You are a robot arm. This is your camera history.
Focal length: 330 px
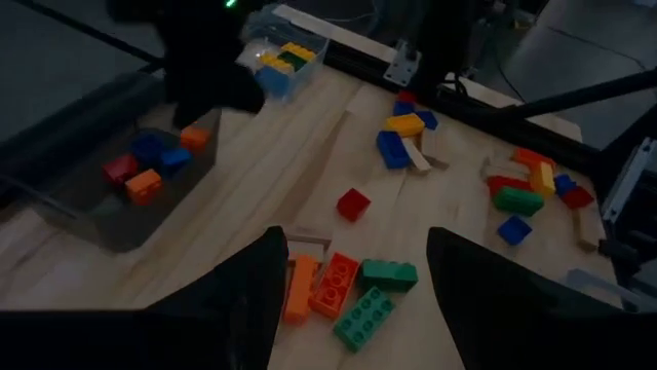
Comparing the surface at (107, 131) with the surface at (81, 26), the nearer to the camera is the surface at (107, 131).
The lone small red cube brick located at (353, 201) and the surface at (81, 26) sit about 2.45 m from each other.
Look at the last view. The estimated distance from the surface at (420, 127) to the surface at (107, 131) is 0.47 m.
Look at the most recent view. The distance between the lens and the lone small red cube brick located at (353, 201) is 0.43 m.
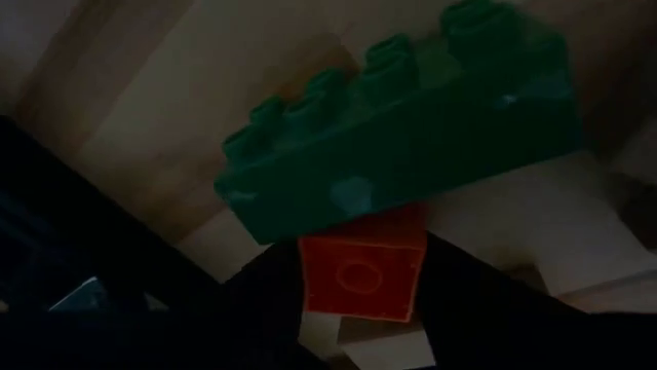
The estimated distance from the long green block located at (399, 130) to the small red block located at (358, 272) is 0.05 m.
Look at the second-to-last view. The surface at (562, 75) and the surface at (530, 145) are 3.10 m apart.
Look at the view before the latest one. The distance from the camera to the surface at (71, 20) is 2.04 m.
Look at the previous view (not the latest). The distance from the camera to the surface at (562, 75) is 3.01 m.
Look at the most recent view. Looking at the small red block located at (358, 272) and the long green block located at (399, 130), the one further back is the small red block.
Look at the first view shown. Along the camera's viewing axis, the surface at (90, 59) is 1.84 m out.
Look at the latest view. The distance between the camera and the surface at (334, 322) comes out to 0.14 m.
